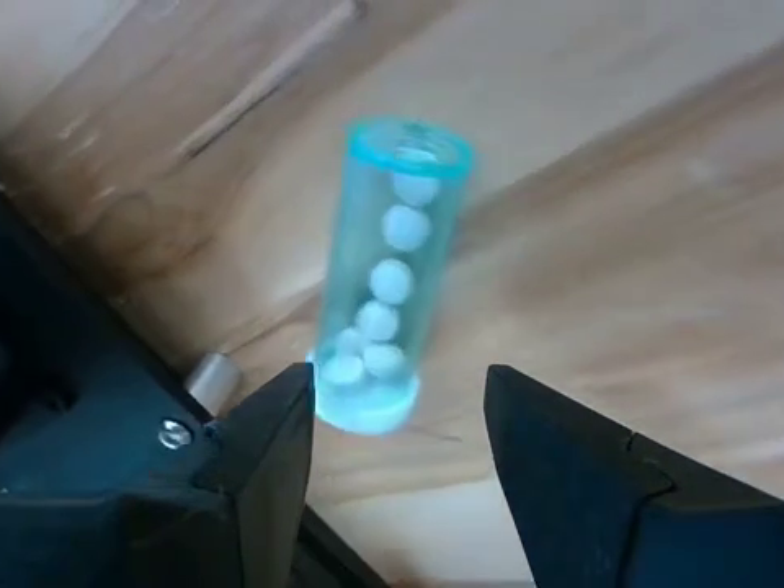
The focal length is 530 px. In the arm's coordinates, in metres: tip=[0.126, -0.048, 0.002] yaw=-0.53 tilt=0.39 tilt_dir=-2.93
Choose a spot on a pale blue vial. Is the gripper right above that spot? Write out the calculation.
Pale blue vial: at (386, 276)
Where the gripper would land: (428, 333)
Gap right in the image ≈ -0.010 m
Gap up in the image ≈ 0.015 m
Image right, in the arm's axes = (cos(yaw), sin(yaw)) = (cos(-0.53), sin(-0.53)) = (0.863, -0.506)
Image up, in the arm's axes = (-sin(yaw), cos(yaw)) = (0.506, 0.863)
Move = gap right · image right + gap up · image up = -0.010 · (0.863, -0.506) + 0.015 · (0.506, 0.863) = (-0.001, 0.018) m
Goal = tip + move = (0.126, -0.048) + (-0.001, 0.018) = (0.125, -0.030) m
Distance to move = √((-0.001)² + 0.018²) = 0.018 m
Lined up (within 0.02 m)? 0.018 < 0.02, so yes
